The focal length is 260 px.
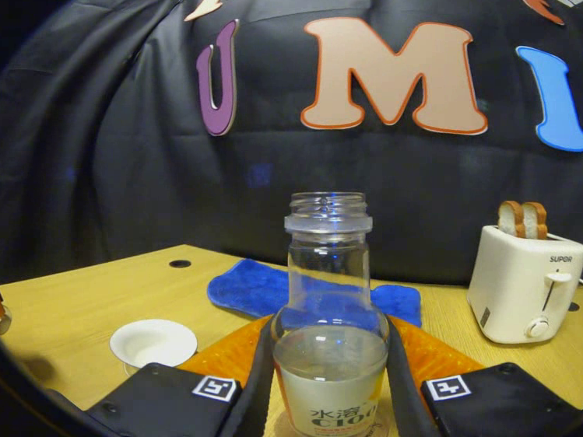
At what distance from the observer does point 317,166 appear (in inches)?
19.21

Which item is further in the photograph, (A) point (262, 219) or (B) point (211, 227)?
(B) point (211, 227)

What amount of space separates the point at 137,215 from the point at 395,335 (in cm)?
72.0

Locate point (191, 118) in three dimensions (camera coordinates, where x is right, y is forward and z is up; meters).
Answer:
(-0.276, 0.575, 0.294)

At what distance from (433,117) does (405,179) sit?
14.9 centimetres

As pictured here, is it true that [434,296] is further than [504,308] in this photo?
Yes

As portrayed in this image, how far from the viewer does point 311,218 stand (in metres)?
0.107

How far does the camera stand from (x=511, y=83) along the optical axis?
277mm

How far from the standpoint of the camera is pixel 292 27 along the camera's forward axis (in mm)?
434

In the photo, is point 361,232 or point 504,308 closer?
point 361,232

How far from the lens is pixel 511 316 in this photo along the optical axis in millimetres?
195

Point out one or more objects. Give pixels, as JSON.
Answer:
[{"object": "clear glass water bottle", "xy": [330, 316]}]

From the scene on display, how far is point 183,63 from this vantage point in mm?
572

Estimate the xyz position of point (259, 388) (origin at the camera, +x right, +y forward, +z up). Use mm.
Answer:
(-17, 78, -77)

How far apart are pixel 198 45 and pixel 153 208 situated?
1.845ft

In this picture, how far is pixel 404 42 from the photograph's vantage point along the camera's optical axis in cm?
34.8

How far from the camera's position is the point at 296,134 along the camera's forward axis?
0.491 metres

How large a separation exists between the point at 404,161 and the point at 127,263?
0.700 m
